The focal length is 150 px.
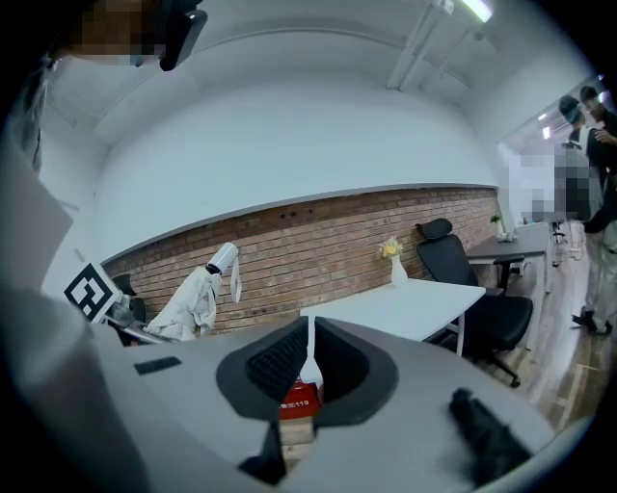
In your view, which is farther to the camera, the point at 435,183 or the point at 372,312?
the point at 435,183

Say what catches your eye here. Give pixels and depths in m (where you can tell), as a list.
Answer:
- white table (414, 306): 0.541 m
- black office chair (500, 320)
- umbrella (196, 297): 0.175 m

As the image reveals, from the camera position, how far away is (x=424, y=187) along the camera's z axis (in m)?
1.020

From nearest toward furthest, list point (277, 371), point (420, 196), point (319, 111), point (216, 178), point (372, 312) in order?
1. point (277, 371)
2. point (372, 312)
3. point (216, 178)
4. point (319, 111)
5. point (420, 196)

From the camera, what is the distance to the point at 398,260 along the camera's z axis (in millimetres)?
840

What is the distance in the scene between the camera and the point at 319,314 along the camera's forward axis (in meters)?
0.764

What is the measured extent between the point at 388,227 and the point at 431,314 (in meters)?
0.724

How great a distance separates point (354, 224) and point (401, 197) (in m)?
0.510

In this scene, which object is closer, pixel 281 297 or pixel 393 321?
pixel 393 321

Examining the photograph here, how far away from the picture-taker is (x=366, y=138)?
3.003 ft

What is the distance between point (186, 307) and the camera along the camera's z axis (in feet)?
0.532

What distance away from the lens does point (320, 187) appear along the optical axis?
85.8cm

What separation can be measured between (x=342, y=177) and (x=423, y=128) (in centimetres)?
124.0

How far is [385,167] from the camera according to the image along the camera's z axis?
91.3cm

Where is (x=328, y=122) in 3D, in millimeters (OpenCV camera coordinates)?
(134, -917, 885)

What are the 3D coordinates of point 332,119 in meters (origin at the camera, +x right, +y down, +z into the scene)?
(0.166, -0.956, 0.890)

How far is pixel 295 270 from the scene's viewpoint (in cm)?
94.0

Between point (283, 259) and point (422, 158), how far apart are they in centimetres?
143.1
